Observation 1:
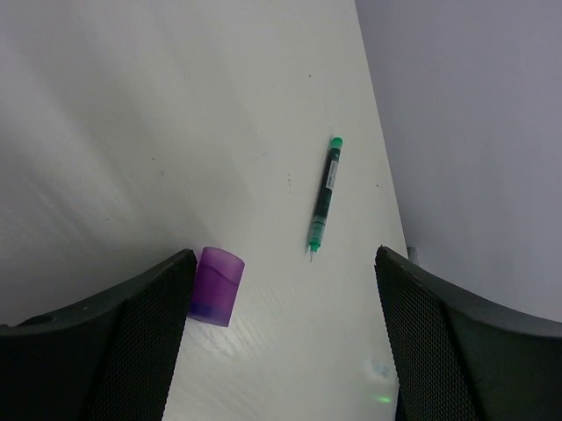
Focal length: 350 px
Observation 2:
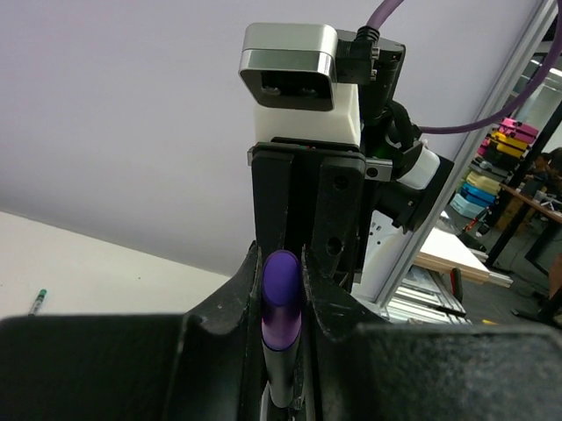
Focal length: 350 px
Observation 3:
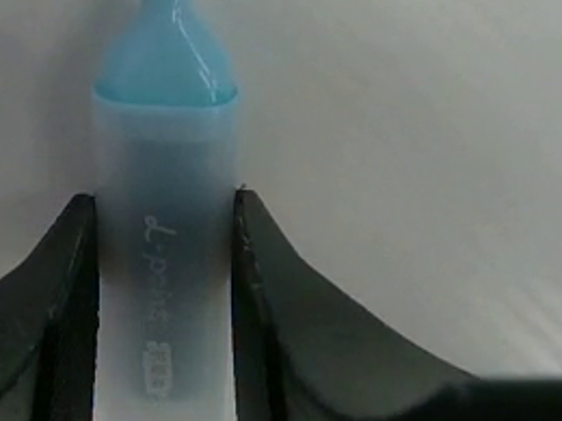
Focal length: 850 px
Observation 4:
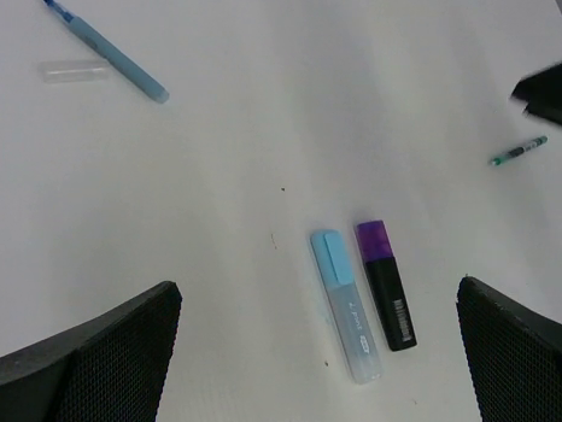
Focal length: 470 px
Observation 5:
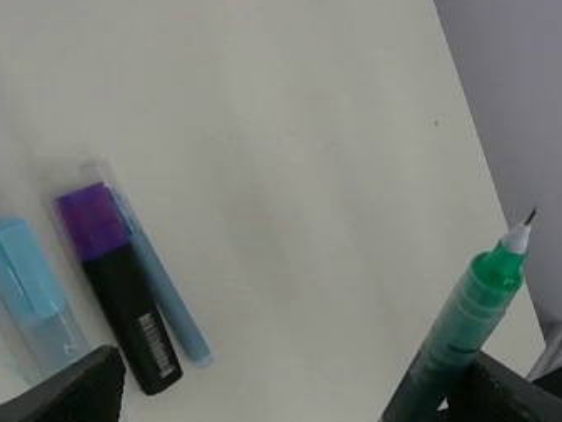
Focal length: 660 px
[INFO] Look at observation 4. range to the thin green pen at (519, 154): 0.520 m
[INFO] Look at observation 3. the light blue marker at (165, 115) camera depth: 0.126 m
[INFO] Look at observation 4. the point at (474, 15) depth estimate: 0.599 m
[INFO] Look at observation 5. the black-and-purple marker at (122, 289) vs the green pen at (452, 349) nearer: the green pen
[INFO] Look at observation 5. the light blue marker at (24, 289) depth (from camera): 0.274 m
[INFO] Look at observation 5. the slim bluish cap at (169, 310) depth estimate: 0.337 m
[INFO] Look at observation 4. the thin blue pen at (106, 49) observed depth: 0.352 m
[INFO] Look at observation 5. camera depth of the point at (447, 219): 0.605 m
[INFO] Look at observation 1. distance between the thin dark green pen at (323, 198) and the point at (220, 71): 0.134 m
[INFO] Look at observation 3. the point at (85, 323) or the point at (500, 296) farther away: the point at (500, 296)
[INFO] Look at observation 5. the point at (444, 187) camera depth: 0.615 m
